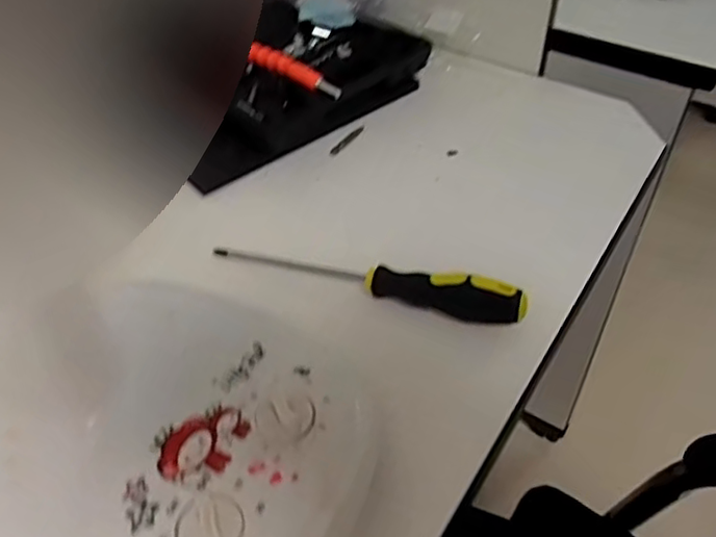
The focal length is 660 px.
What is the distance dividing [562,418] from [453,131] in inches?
25.50

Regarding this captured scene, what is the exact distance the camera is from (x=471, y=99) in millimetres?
681

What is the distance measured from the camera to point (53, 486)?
0.325 metres

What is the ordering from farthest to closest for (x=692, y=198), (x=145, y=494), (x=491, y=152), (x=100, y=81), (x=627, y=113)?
(x=692, y=198), (x=491, y=152), (x=627, y=113), (x=100, y=81), (x=145, y=494)

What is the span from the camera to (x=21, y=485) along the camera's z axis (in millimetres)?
326

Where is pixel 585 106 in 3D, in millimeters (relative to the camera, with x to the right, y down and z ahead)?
(223, -159, 650)

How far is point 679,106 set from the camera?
0.678 m

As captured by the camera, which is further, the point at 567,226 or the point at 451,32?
the point at 567,226

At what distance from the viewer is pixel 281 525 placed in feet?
1.005

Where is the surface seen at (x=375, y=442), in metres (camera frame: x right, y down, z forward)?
(0.009, 0.091, 0.345)

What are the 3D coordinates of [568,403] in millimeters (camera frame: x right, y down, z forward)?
(360, 230, 1132)

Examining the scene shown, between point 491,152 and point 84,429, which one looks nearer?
point 84,429

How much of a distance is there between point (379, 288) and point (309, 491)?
170 mm

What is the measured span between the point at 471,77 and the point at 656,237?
3.923ft

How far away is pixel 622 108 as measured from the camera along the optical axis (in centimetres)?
63.4

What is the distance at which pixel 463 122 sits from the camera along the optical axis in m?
0.689

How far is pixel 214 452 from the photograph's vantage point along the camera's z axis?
32.9cm

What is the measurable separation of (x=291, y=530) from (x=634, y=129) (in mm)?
519

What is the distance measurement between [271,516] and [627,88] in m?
0.595

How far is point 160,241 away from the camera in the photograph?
49.9 cm

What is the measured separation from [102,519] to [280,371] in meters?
0.113

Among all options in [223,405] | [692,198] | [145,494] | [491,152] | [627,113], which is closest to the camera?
[145,494]

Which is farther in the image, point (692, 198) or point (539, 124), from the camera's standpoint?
point (692, 198)
